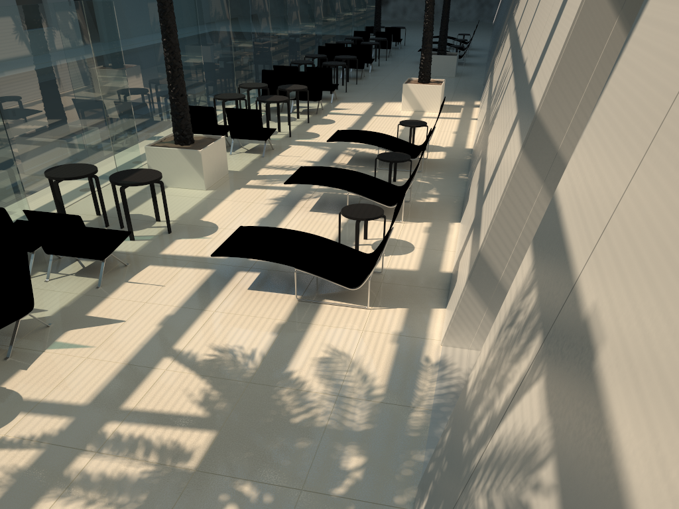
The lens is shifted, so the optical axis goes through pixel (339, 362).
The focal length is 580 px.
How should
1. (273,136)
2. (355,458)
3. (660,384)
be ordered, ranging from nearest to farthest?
(660,384)
(355,458)
(273,136)

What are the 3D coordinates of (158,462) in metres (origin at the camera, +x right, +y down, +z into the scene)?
(-1.37, 0.76, 4.36)

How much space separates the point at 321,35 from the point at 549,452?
22.7 metres

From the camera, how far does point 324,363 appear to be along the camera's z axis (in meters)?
5.48

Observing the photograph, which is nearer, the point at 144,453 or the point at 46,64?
the point at 144,453

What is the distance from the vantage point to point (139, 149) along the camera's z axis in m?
9.74

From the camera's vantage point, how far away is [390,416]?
4.84 metres

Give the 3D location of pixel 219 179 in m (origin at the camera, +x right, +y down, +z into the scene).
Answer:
(-2.10, -3.18, 10.07)

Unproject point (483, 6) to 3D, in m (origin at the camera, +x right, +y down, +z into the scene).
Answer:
(9.77, -24.22, 39.34)

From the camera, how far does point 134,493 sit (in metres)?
4.11

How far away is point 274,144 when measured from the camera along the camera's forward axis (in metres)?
12.2

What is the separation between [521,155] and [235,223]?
15.9 ft

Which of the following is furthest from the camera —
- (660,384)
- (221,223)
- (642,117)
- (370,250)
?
(221,223)

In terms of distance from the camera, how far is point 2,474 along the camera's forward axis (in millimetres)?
4245

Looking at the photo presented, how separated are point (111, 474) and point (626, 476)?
384 centimetres

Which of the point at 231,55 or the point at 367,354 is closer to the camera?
the point at 367,354

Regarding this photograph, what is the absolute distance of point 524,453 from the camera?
1.97 metres

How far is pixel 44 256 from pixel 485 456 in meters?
6.85

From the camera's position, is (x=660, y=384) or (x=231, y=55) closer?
(x=660, y=384)

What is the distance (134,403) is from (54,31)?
6365 mm

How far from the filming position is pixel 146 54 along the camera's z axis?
10415 millimetres

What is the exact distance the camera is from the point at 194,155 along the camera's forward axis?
9329 millimetres

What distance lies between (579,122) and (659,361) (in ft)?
12.5
